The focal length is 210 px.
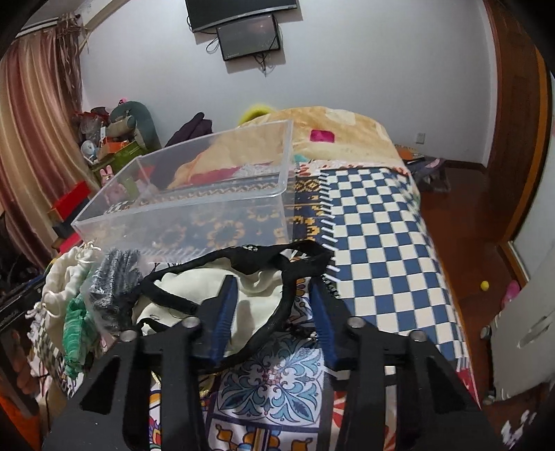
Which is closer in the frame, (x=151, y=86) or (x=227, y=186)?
(x=227, y=186)

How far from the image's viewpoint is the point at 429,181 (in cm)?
113.2

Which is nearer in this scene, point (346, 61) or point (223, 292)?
point (223, 292)

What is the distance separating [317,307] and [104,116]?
222.7 centimetres

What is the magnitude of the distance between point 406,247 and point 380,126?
2.394 feet

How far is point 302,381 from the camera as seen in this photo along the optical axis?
0.353ft

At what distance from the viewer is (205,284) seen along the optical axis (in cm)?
14.5

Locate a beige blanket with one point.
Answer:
(340, 135)

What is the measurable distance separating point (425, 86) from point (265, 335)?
1.867 meters

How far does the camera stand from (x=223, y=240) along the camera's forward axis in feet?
0.534

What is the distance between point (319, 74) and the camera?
1.161 meters

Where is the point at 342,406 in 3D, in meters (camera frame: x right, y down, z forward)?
(0.042, 0.104, 0.090)

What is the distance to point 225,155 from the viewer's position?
0.896ft

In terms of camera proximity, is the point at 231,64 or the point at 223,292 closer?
the point at 223,292

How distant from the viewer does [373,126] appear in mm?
674

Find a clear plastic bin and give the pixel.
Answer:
(207, 205)

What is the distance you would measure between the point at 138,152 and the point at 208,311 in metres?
1.814

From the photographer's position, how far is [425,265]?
0.142 metres

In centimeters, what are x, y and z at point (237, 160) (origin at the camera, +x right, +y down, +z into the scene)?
(-4.5, -9.5, 27.7)
